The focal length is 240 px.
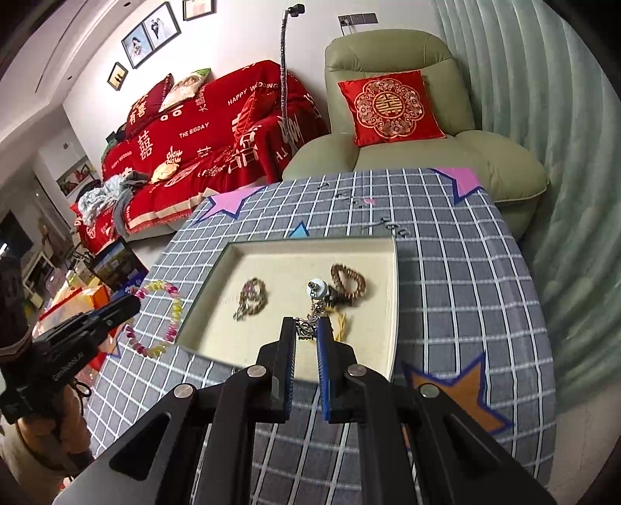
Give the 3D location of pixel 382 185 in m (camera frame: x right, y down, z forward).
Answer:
(0.169, -0.173, 0.478)

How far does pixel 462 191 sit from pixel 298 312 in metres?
0.407

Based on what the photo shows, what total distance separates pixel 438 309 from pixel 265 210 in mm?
413

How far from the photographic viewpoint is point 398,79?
78.5cm

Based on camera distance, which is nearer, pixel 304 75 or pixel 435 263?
pixel 435 263

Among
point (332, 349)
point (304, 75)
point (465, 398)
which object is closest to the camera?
point (332, 349)

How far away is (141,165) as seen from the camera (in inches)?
69.89

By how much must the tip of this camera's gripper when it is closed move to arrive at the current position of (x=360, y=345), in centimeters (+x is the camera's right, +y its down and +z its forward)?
(6.5, 5.8, 13.7)

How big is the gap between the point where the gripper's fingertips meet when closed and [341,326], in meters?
0.163

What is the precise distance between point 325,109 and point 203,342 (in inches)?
64.24

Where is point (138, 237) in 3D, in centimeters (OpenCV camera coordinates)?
(-134.0, -23.2, 159.3)

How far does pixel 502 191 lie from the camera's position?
0.530 metres

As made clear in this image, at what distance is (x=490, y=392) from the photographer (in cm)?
17.5

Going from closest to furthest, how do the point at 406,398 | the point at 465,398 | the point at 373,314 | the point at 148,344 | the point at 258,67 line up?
the point at 406,398 → the point at 465,398 → the point at 373,314 → the point at 148,344 → the point at 258,67

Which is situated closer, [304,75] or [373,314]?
[373,314]

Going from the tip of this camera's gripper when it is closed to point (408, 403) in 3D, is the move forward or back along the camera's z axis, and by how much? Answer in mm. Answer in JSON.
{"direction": "back", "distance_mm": 65}

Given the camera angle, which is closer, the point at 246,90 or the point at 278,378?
the point at 278,378

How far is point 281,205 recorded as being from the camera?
0.526 m

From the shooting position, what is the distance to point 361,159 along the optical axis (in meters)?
0.843

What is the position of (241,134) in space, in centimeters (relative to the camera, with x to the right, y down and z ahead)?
(-30.7, -64.2, 102.1)

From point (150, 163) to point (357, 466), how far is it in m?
2.422

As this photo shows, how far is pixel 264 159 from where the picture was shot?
945 millimetres

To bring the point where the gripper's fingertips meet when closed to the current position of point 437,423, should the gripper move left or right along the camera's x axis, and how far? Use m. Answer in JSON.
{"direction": "right", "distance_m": 0.038}

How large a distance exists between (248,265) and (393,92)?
0.996m

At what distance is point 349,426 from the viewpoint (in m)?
0.207

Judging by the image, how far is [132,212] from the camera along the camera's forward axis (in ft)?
4.690

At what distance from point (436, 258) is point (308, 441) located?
30.0cm
